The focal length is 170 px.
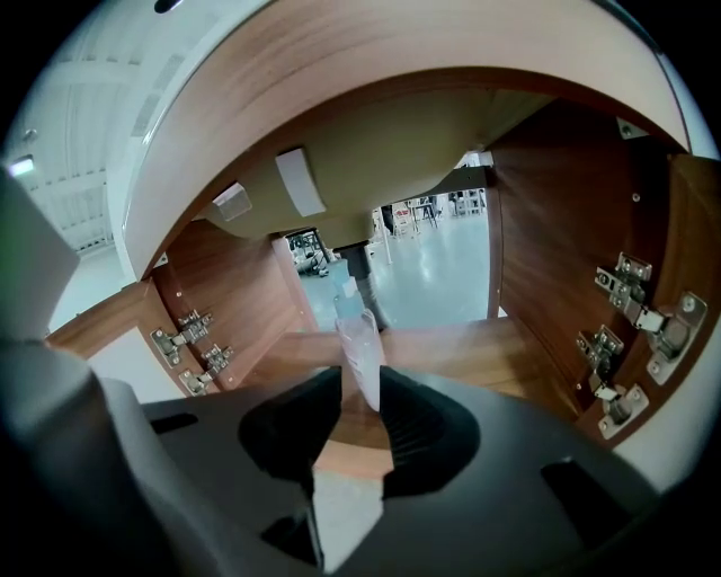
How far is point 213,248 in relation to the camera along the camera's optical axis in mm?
271

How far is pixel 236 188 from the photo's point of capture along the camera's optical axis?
0.429 ft

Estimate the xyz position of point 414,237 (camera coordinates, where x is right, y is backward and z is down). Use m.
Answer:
(0.742, -2.246, -0.684)

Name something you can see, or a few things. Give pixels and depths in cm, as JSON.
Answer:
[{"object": "small pale tube", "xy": [358, 343], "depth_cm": 15.3}, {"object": "cabinet floor", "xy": [473, 355], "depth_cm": 23.0}]

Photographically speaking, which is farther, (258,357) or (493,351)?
(258,357)

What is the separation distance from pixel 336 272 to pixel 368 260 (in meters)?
0.106

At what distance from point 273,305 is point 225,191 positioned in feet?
1.092

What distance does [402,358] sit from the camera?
26.8 centimetres

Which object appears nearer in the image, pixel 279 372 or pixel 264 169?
pixel 264 169

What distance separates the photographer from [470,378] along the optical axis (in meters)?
0.201

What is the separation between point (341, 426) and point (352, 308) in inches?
6.52

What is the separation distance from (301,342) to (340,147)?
1.270 feet

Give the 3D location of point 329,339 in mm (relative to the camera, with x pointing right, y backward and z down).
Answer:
(-71, -377, 122)

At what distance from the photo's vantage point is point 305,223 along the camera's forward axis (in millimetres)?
191

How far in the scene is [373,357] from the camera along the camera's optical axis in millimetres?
160

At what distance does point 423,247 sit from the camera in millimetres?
1682

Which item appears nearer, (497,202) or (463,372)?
(463,372)

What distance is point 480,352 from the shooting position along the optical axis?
9.07 inches
